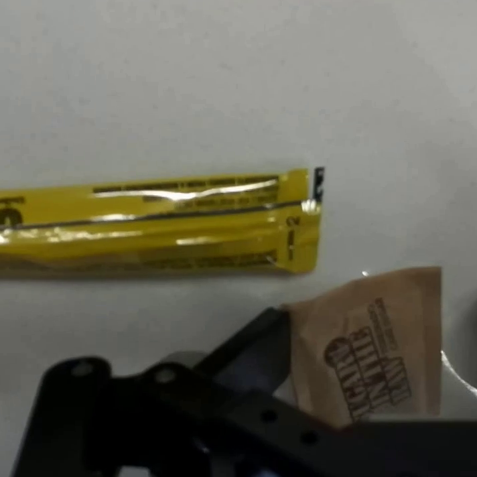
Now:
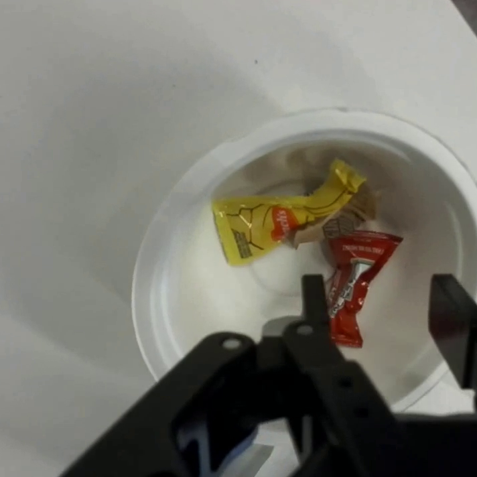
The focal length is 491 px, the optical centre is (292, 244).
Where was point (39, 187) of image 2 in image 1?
[448, 250]
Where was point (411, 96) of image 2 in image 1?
out of view
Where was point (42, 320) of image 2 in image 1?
hidden
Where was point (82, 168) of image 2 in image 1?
out of view
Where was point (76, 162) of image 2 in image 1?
out of view
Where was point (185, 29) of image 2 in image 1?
out of view
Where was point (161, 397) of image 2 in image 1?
on the gripper
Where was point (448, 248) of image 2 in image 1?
out of view
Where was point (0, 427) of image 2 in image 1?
out of view
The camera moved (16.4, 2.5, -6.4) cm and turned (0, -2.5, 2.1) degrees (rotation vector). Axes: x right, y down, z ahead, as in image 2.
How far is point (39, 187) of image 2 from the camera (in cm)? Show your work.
In image 1: (448, 250)
Lens distortion: small
Without the rotation = (448, 250) rotated by (0, 2.5, -2.1) degrees = (472, 244)
Shift in x = 472 − 39 = 433 px
Pixels from centre = 472 − 292 = 180 px
Depth = (focal length × move right − pixels from centre × move ahead) / shift = (491 × 16.4 − 180 × (-6.4)) / 433 = (8052.4 − (-1152)) / 433 = 9204.4 / 433 = 21.3 cm
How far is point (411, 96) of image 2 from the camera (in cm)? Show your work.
In image 1: out of view, so can't triangulate
Depth by eye ≈ 23.3 cm
